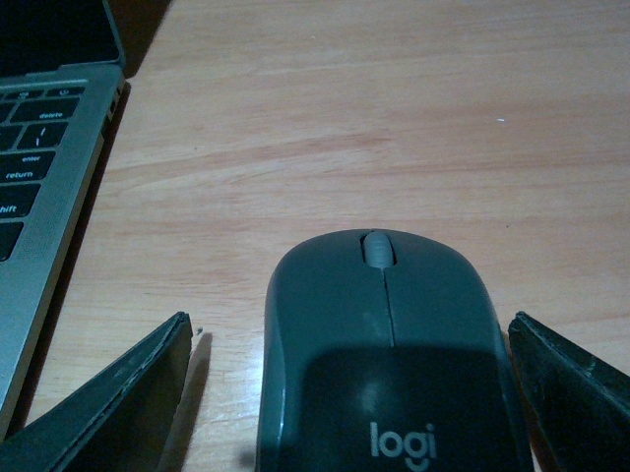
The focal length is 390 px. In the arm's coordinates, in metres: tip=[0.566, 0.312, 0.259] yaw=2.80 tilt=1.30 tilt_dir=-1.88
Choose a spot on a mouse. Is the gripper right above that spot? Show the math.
Mouse: at (390, 353)
Going straight down, the gripper lands at: (346, 328)
Offset right in the image ~ 0.010 m
Offset up in the image ~ -0.012 m
Image right, in the arm's axes = (cos(yaw), sin(yaw)) = (cos(2.80), sin(2.80)) = (-0.942, 0.335)
Image up, in the arm's axes = (-sin(yaw), cos(yaw)) = (-0.335, -0.942)
Move = offset right * image right + offset up * image up = 0.010 * (-0.942, 0.335) + (-0.012) * (-0.335, -0.942) = (-0.005, 0.015) m
New position = tip + move = (0.566, 0.312) + (-0.005, 0.015) = (0.561, 0.327) m
Distance to move = sqrt((-0.005)**2 + 0.015**2) = 0.016 m
Lined up (within 0.02 m)? 0.016 < 0.02, so yes
